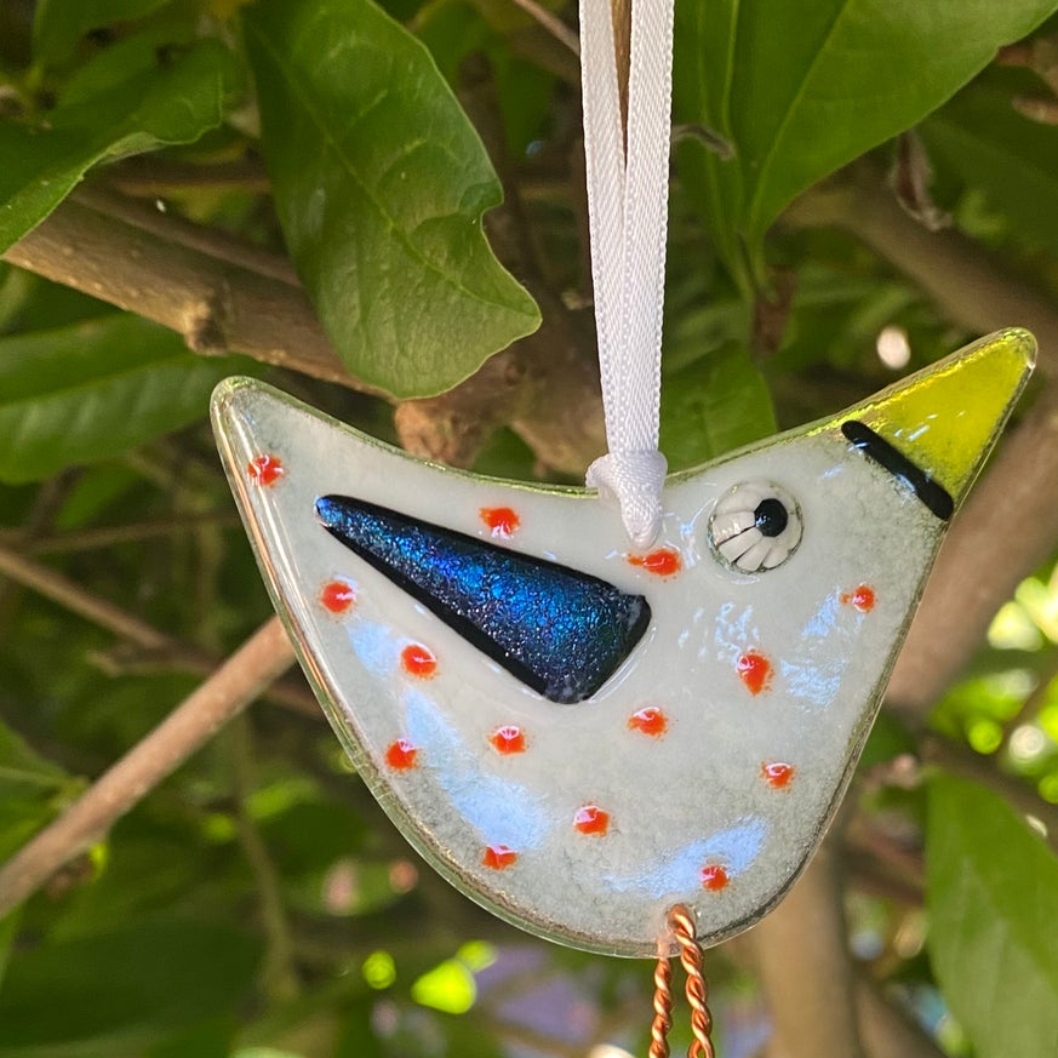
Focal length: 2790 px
(1) I need to know: is the thin twig at 80,821 nearer the camera than the white ribbon hanger is?
Solution: No.
(2) depth from camera for the fused glass bird ornament
Solution: 338 mm.
(3) Taking 700 mm as the threshold, is point 634,452 beyond it from the camera?
Solution: No.
(4) distance from the fused glass bird ornament at 615,647 to the white ribbon hanger at 647,106?
Solution: 64 mm.
(5) Length of the straight line joining the thin twig at 80,821 and point 662,825?
Solution: 96 mm.
(6) If I'm looking through this camera, how far away is point 295,30?
Solution: 344 mm.
